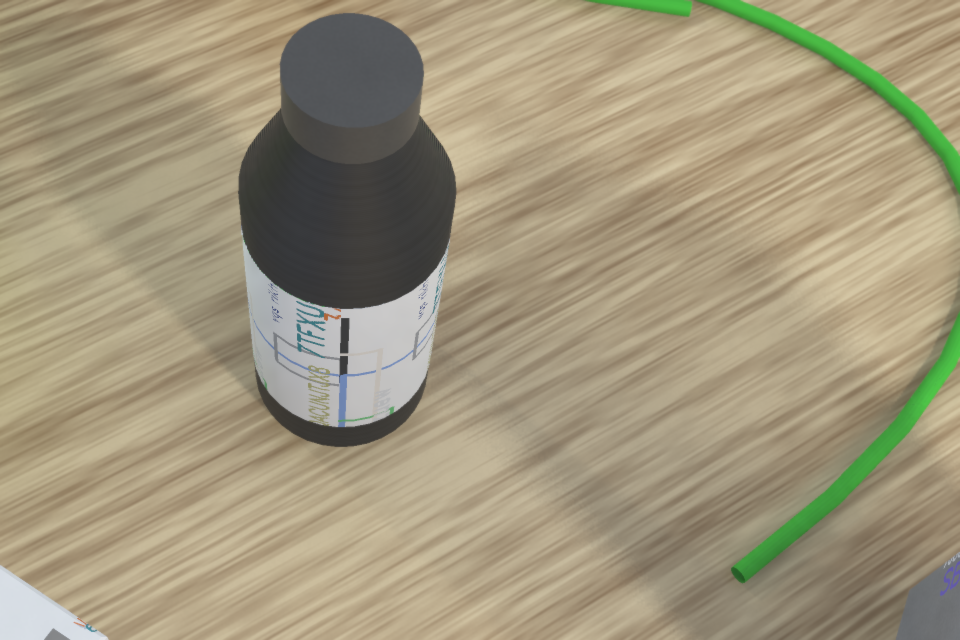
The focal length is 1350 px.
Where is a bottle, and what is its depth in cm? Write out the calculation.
Position in the image: (345, 233)
Opposite edges: (242, 238), (452, 220)
Span in pixels = √((452 - 242)² + (238 - 220)²) = 211 px
Real span ≈ 5.0 cm
Distance from the camera = focal length · real span / span in pixels = 1350 · 5.0 / 211 = 32.0 cm
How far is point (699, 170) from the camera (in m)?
0.455
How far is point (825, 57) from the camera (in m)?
0.482
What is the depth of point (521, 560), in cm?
38.5
